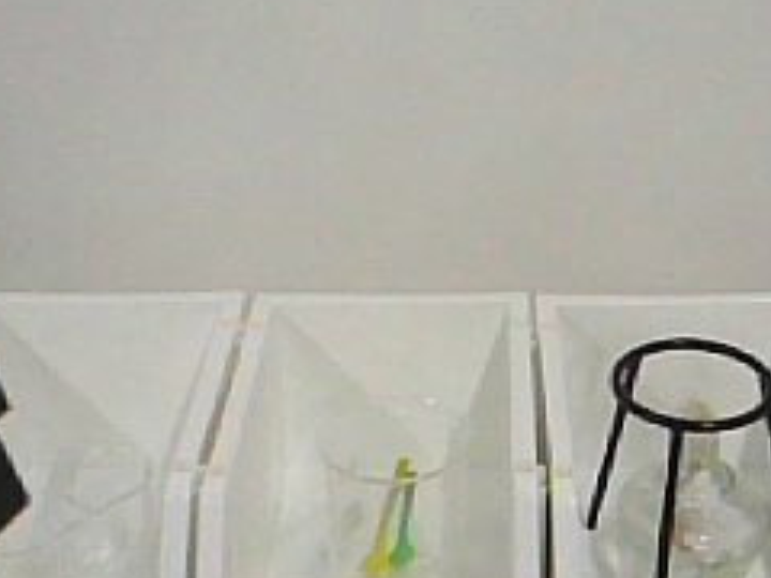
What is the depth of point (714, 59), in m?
0.89
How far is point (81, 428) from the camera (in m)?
0.91
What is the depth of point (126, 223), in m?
0.93
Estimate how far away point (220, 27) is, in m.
0.88
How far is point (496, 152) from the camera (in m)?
0.92
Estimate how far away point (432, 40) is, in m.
0.89
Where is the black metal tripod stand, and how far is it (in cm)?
(624, 374), 88.5 cm
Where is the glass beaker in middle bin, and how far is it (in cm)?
(364, 460), 90.5 cm
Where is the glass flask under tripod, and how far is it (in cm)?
(689, 534), 81.4 cm
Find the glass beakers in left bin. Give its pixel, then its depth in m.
(101, 473), 0.903 m
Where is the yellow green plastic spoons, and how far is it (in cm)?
(393, 547), 82.2 cm
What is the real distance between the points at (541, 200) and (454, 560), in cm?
21.9
